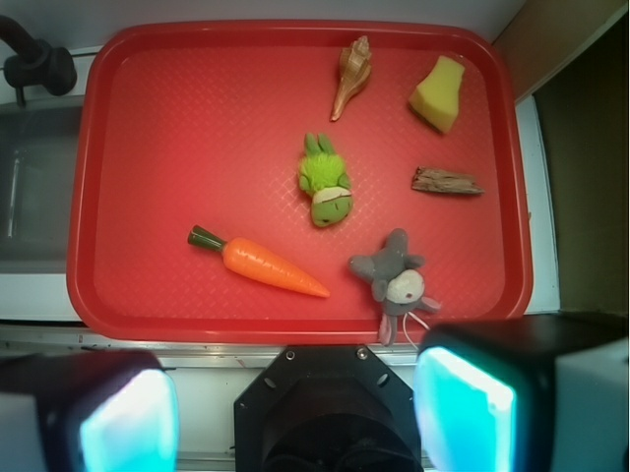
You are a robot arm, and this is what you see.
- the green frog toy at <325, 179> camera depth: 0.27 m
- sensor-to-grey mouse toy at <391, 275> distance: 0.26 m
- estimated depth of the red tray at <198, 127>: 0.30 m
